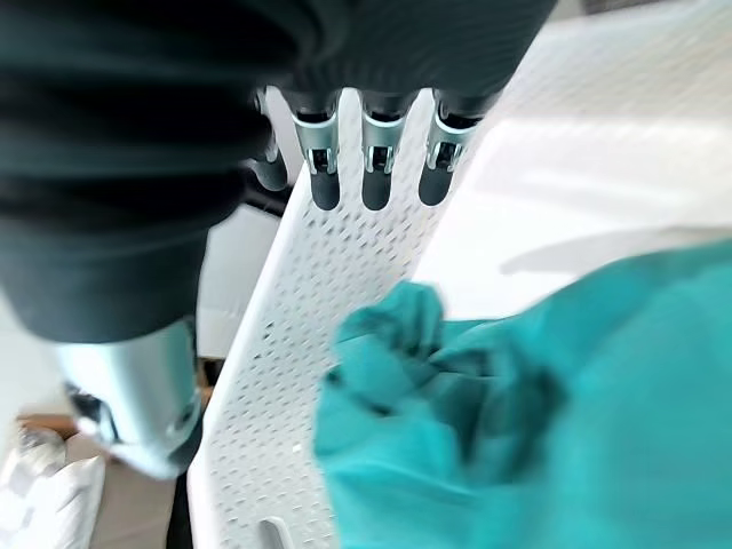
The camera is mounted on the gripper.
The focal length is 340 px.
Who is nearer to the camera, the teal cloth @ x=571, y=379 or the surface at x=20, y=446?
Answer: teal cloth @ x=571, y=379
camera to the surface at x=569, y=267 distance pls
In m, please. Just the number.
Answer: 0.224
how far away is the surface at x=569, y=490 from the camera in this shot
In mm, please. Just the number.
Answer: 117
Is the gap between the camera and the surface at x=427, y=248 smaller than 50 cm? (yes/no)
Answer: yes
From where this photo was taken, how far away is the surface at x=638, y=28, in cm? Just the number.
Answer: 16.8
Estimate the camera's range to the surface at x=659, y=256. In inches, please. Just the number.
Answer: 5.5
